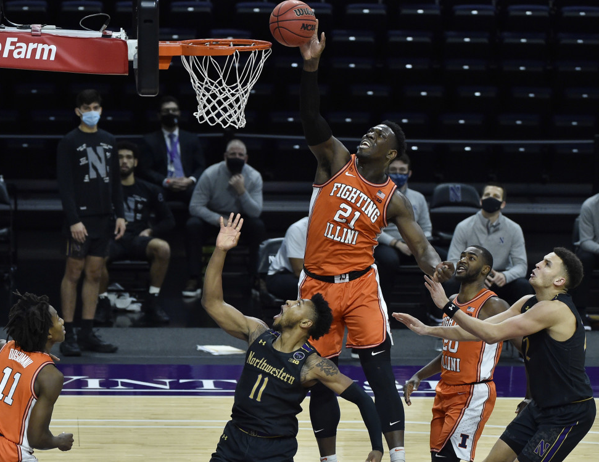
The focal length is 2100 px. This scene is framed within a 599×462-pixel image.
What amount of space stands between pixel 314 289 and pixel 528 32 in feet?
50.8

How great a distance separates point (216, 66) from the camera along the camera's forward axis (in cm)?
1474

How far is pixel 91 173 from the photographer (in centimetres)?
1873

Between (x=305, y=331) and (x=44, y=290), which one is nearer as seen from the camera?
(x=305, y=331)

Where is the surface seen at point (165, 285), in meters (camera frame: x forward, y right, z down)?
(23.76, -1.52, 0.62)

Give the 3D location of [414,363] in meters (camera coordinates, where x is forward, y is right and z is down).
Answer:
(19.68, 1.08, 1.25)

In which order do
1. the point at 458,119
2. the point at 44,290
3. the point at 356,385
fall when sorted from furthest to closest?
the point at 458,119 > the point at 44,290 > the point at 356,385

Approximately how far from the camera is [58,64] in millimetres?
12194

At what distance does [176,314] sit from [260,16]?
236 inches

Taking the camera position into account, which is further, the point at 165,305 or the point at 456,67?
the point at 456,67

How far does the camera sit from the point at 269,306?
20.0 metres

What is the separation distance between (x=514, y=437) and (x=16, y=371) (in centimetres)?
288

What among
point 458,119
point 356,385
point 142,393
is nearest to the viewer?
point 356,385

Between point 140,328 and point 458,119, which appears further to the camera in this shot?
point 458,119

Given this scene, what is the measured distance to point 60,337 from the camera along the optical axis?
1116 cm

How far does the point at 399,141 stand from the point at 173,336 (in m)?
8.59

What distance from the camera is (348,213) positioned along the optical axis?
1243cm

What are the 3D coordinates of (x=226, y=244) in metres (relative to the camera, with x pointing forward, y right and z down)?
(11.28, -0.39, 0.07)

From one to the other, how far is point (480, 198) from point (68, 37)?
10.3 meters

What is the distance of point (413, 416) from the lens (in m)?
17.6

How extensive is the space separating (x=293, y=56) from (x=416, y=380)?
15.0 meters

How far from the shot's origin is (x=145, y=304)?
21.7 metres

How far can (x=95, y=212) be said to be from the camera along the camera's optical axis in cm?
1880
